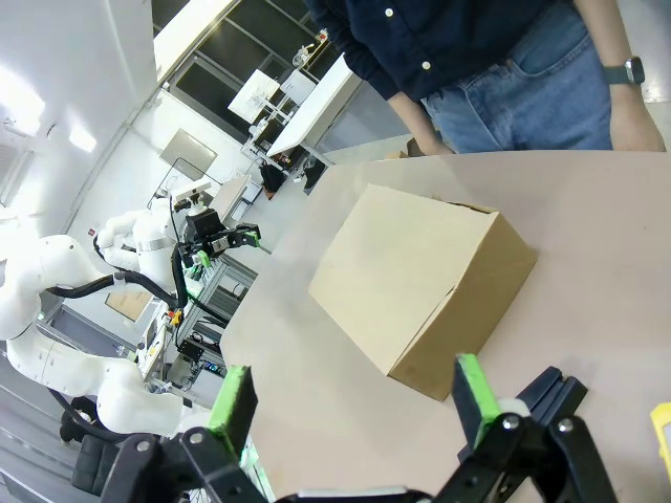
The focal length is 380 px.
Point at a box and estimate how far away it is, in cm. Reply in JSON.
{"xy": [419, 272], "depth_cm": 37.2}
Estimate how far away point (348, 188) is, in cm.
86.8
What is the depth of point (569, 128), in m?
0.46
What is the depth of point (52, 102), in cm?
233.4
